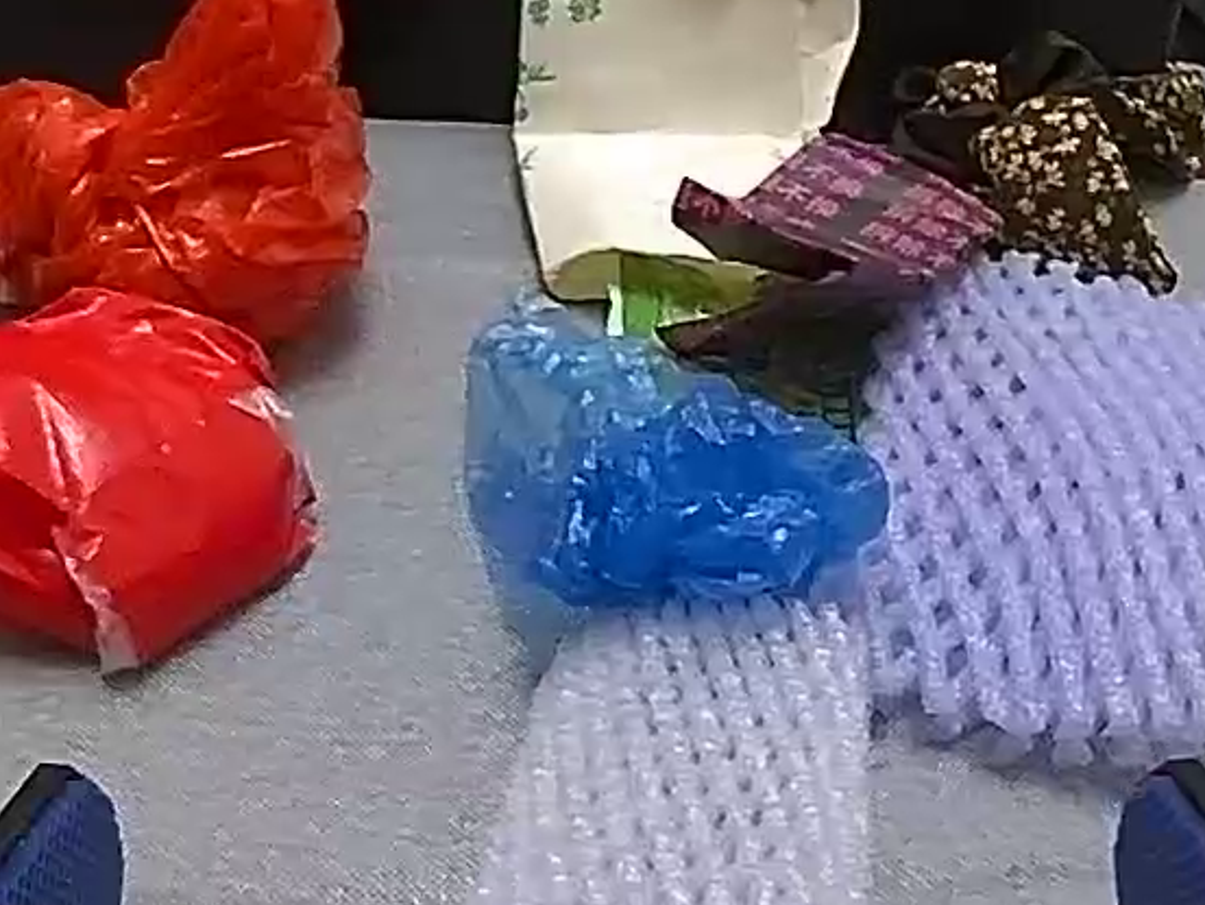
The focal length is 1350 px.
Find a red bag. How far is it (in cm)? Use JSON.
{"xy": [168, 164], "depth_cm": 27.7}
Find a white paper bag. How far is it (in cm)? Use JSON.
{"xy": [659, 55], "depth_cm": 37.8}
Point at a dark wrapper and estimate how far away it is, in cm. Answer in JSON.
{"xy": [844, 219], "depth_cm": 30.7}
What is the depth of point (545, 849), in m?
0.180
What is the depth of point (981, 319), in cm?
29.2
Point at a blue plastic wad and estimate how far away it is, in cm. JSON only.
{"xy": [659, 480], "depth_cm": 21.7}
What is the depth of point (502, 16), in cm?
39.1
